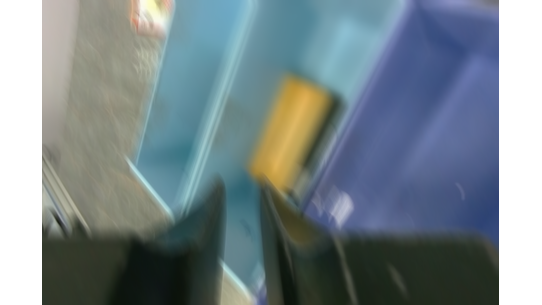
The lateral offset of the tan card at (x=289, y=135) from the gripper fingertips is 4 cm to the right.
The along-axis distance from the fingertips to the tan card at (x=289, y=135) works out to 6 cm.
